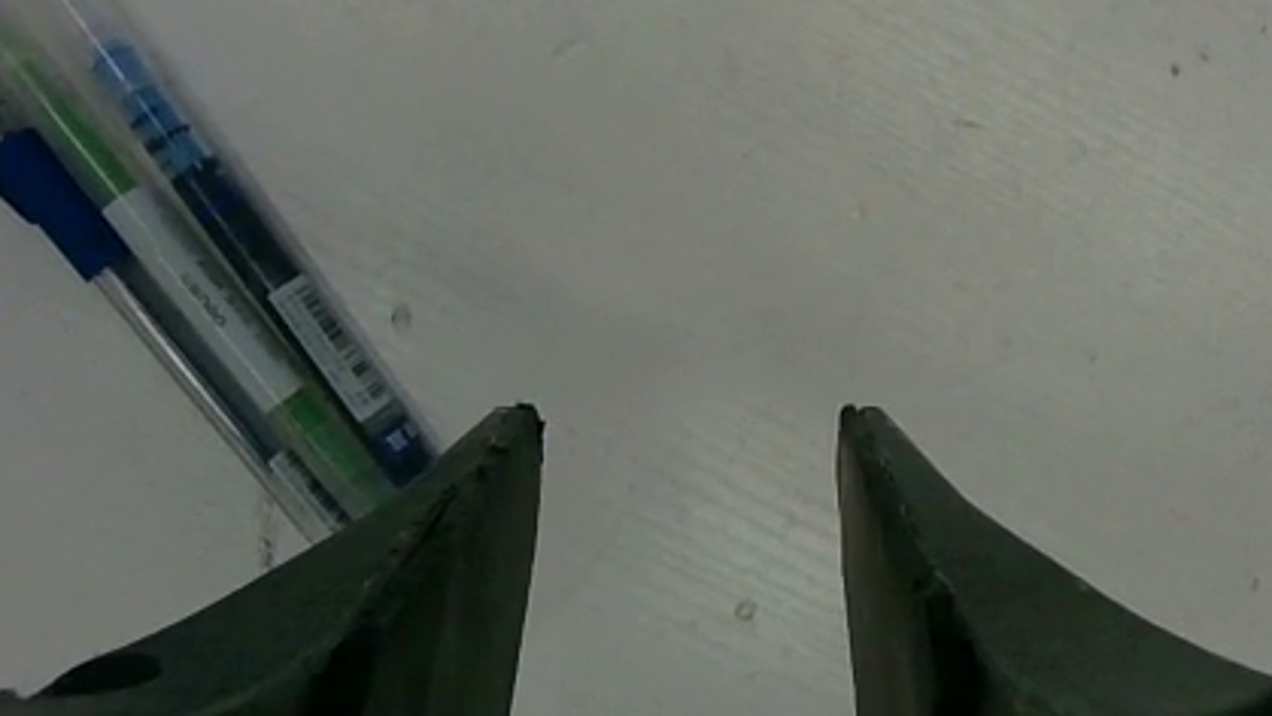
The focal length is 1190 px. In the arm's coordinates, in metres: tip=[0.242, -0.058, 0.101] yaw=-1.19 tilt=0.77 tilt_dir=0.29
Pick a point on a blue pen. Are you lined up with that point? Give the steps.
Blue pen: at (10, 159)
Where the gripper would land if lowered straight down: (683, 333)
Gap right in the picture ≈ -0.124 m
Gap up in the picture ≈ 0.036 m
Picture right, in the arm's axes = (cos(yaw), sin(yaw)) = (cos(-1.19), sin(-1.19)) = (0.372, -0.928)
Picture up, in the arm's axes = (-sin(yaw), cos(yaw)) = (0.928, 0.372)
Move = gap right × picture right + gap up × picture up = -0.124 × (0.372, -0.928) + 0.036 × (0.928, 0.372) = (-0.013, 0.128) m
New position = tip + move = (0.242, -0.058) + (-0.013, 0.128) = (0.229, 0.070) m
Distance to move = √((-0.013)² + 0.128²) = 0.129 m
Lined up (within 0.02 m)? 0.129 ≥ 0.02, so no
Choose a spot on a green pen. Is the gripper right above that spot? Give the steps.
Green pen: at (259, 374)
Where the gripper would land if lowered straight down: (683, 333)
Gap right in the picture ≈ -0.082 m
Gap up in the picture ≈ -0.006 m
Picture right, in the arm's axes = (cos(yaw), sin(yaw)) = (cos(-1.19), sin(-1.19)) = (0.372, -0.928)
Picture up, in the arm's axes = (-sin(yaw), cos(yaw)) = (0.928, 0.372)
Move = gap right × picture right + gap up × picture up = -0.082 × (0.372, -0.928) + (-0.006) × (0.928, 0.372) = (-0.036, 0.074) m
New position = tip + move = (0.242, -0.058) + (-0.036, 0.074) = (0.206, 0.016) m
Distance to move = √((-0.036)² + 0.074²) = 0.082 m
Lined up (within 0.02 m)? 0.082 ≥ 0.02, so no
